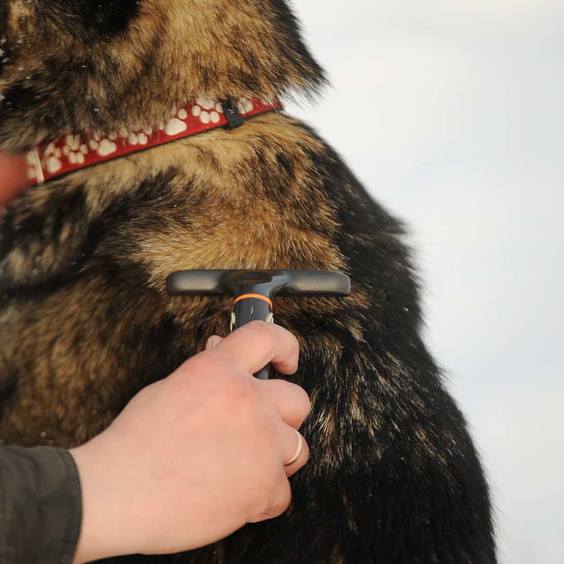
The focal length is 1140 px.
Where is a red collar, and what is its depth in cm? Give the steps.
Location: (135, 141)
Opposite edges: (28, 167), (276, 100)
Size in the image = √((276 - 28)² + (167 - 100)²) = 257 px
Actual size ≈ 12.5 cm
Depth = focal length × actual size / size in the image = 1140 × 12.5 / 257 = 55.4 cm
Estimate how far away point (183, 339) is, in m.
0.51
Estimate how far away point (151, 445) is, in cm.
39.2
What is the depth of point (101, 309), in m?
0.52
